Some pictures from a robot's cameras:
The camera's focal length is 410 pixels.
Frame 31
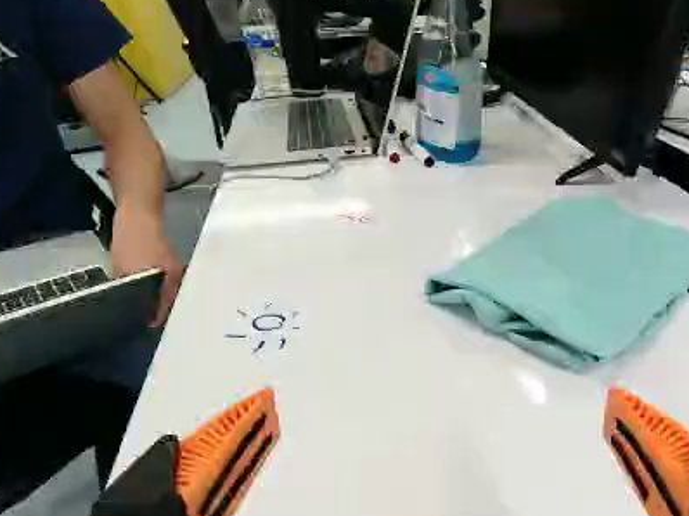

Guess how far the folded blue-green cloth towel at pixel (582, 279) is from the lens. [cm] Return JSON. {"result_cm": 33.1}
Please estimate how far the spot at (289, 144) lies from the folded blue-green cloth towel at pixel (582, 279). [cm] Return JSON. {"result_cm": 49.9}
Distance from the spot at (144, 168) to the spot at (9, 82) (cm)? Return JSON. {"result_cm": 14.8}
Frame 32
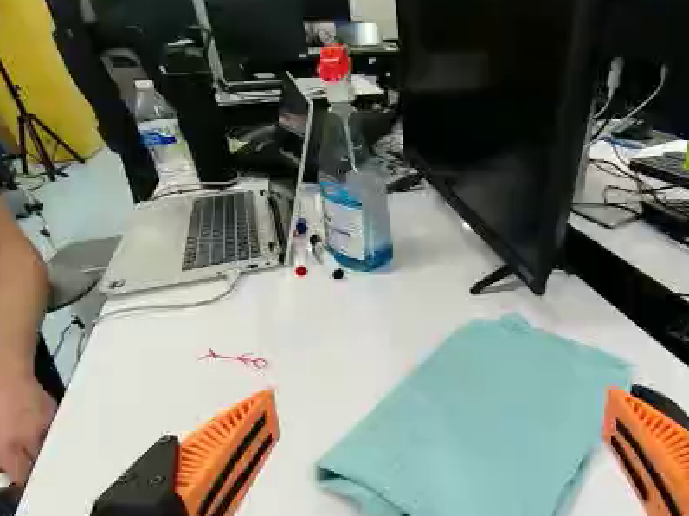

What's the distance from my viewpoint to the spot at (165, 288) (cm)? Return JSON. {"result_cm": 60.7}
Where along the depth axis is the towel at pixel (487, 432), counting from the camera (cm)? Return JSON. {"result_cm": 31.1}
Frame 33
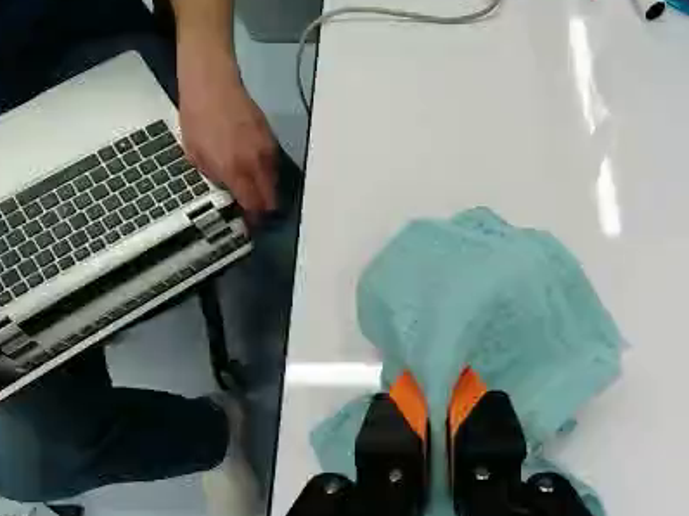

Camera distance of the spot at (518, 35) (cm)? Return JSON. {"result_cm": 35.6}
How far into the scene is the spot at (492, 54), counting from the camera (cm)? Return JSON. {"result_cm": 35.1}
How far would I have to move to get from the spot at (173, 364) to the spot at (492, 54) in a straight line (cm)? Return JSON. {"result_cm": 103.9}
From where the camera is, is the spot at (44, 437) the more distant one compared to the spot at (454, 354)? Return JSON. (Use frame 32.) {"result": true}
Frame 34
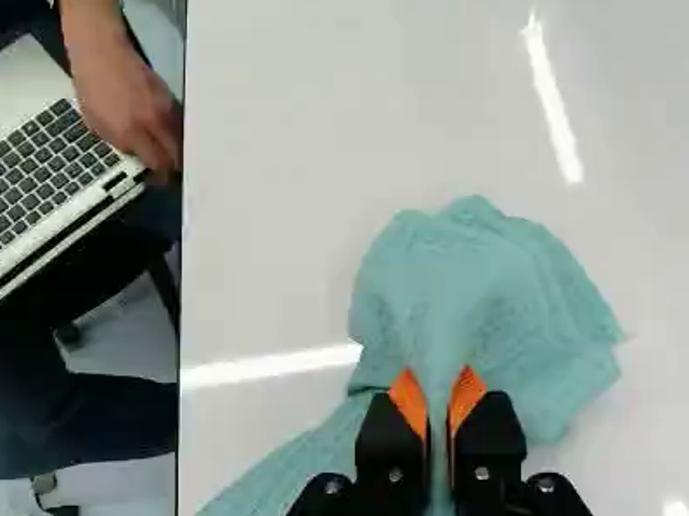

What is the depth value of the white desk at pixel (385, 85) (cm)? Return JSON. {"result_cm": 33.9}
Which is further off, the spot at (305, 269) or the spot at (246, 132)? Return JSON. {"result": "spot at (246, 132)"}
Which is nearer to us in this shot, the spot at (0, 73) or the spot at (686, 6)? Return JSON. {"result": "spot at (686, 6)"}
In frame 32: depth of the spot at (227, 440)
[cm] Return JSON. {"result_cm": 14.3}
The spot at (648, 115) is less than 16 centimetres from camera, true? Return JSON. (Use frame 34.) {"result": false}
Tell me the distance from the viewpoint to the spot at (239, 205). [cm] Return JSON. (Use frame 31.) {"result_cm": 56.3}
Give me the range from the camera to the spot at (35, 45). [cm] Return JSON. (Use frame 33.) {"result_cm": 56.0}
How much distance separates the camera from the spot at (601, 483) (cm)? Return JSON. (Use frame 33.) {"result_cm": 19.1}
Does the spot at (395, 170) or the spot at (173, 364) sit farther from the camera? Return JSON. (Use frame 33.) {"result": "spot at (173, 364)"}
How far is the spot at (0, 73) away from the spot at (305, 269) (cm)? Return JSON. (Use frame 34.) {"result_cm": 52.6}
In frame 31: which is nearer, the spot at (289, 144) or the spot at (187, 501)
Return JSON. {"result": "spot at (187, 501)"}
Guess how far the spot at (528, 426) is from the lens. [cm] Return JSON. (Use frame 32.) {"result_cm": 30.9}
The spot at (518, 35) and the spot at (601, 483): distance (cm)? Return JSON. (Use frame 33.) {"result_cm": 35.7}
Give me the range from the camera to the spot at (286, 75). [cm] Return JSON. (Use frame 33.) {"result_cm": 151.0}
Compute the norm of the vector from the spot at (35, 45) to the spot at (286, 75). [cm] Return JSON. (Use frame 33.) {"result_cm": 103.0}
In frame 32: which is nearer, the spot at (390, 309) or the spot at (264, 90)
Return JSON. {"result": "spot at (390, 309)"}
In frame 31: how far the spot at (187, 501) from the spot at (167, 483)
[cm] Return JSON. {"result_cm": 1.0}
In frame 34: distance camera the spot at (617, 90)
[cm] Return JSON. {"result_cm": 29.5}
